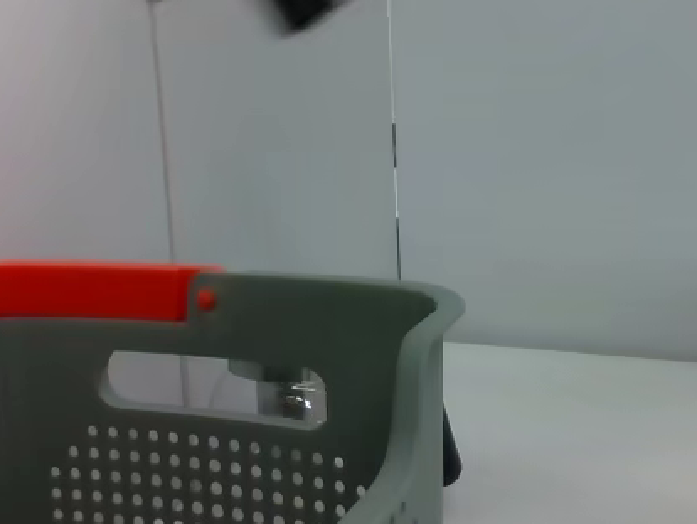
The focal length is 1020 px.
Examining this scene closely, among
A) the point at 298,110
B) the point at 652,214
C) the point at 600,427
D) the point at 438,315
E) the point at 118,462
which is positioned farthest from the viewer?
the point at 298,110

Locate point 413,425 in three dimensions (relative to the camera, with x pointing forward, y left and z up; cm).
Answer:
(30.3, -1.9, -4.8)

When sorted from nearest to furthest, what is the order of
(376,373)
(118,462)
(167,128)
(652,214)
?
(376,373) → (118,462) → (167,128) → (652,214)

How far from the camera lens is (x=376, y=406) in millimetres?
397

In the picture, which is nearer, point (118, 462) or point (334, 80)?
point (118, 462)

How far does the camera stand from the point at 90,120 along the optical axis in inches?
22.41

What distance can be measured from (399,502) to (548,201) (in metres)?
0.669

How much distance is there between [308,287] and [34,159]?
0.205 metres

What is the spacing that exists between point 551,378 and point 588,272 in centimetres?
12.2

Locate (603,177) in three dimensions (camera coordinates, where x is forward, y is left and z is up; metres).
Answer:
(0.898, -0.225, 0.074)

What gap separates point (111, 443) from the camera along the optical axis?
0.457m

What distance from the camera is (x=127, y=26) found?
59.4 cm

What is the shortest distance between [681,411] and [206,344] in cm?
45.8

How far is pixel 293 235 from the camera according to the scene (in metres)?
1.046

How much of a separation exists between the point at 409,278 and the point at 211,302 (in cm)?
58.9

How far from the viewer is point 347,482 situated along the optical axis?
41.0 cm

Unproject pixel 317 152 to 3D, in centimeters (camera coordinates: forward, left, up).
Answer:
(101.5, 3.1, 10.9)

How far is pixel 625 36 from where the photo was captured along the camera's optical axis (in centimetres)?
86.5

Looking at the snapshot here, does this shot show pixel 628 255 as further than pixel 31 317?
Yes

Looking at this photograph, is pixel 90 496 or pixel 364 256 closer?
pixel 90 496

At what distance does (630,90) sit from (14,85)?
1.787 ft

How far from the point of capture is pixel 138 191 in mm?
613

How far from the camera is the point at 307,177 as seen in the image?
1026 mm
